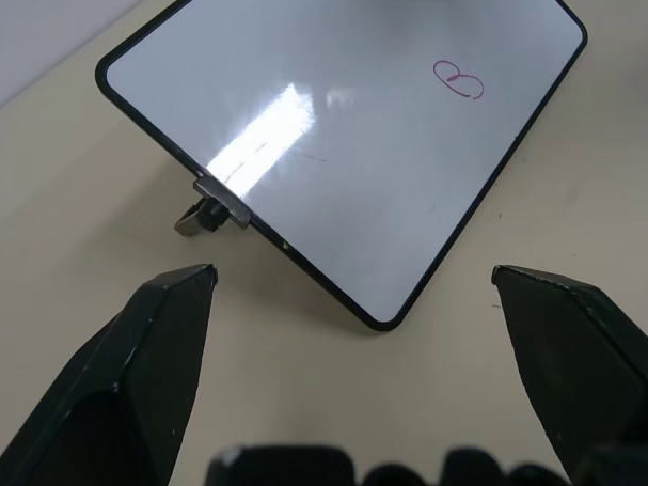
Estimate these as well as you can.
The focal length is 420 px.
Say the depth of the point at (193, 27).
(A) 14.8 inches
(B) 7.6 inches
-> B
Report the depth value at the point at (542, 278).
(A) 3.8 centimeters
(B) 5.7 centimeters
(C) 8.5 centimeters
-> C
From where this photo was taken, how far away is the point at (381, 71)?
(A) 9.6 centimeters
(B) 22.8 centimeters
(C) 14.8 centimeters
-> B
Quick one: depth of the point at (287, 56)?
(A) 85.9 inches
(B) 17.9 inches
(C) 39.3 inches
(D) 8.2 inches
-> D
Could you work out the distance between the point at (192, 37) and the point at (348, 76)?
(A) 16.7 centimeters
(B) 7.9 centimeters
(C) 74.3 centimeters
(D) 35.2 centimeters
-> B
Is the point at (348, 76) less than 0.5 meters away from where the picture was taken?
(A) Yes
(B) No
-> A
